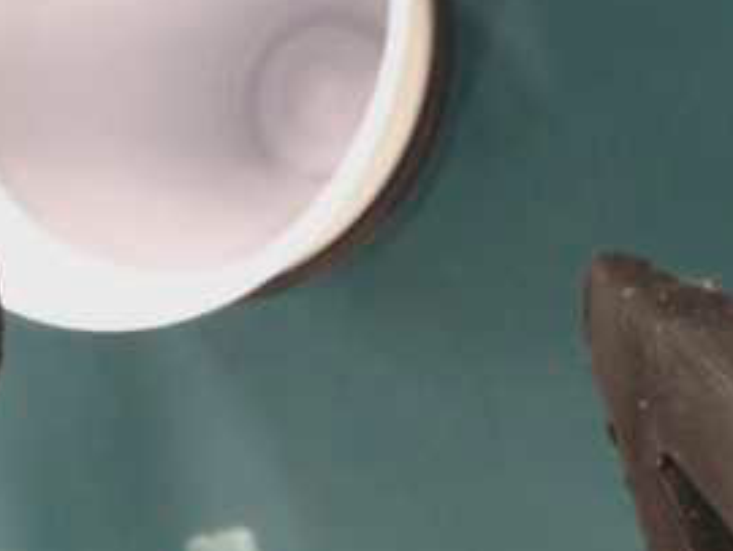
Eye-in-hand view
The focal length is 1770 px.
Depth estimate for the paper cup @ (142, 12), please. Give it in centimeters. 28.6 centimeters
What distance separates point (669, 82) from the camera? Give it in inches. 12.5 inches
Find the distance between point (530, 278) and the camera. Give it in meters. 0.317 meters
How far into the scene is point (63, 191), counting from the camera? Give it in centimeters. 26.4 centimeters
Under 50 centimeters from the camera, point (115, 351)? yes
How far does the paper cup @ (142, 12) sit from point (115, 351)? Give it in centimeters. 6.6 centimeters
